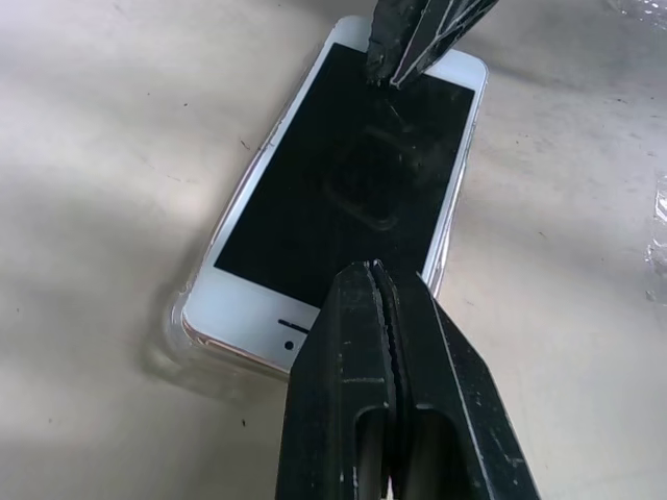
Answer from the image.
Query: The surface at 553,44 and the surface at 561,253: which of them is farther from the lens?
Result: the surface at 553,44
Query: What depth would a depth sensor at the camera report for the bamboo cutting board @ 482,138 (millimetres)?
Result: can't see any bamboo cutting board
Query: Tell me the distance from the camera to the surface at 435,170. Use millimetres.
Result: 128 mm
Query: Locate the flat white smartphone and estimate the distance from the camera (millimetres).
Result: 344,198, 118 mm
